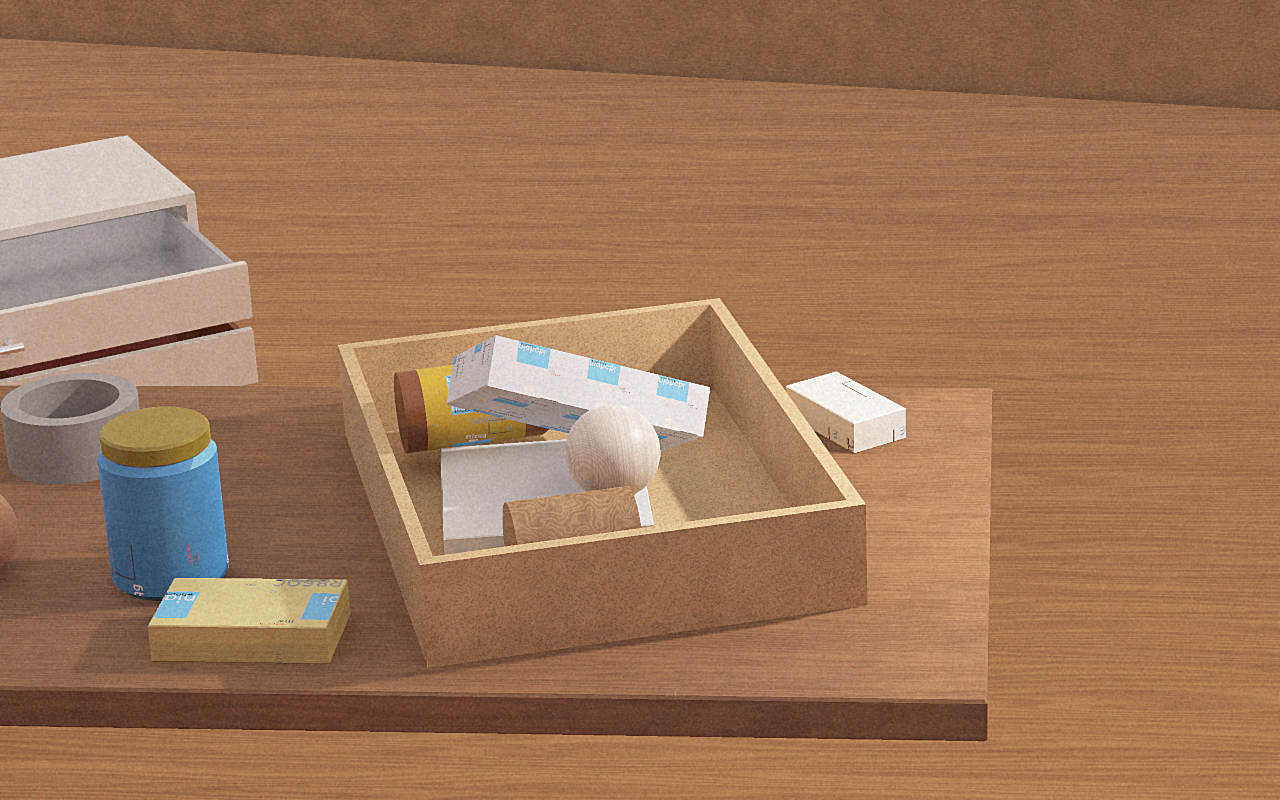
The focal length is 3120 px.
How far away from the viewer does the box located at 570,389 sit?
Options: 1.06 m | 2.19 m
2.19 m
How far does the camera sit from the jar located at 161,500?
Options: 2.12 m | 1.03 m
2.12 m
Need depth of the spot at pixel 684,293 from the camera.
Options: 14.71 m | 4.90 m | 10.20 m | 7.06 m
4.90 m
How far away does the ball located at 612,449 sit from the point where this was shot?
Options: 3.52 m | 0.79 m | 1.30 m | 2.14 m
2.14 m
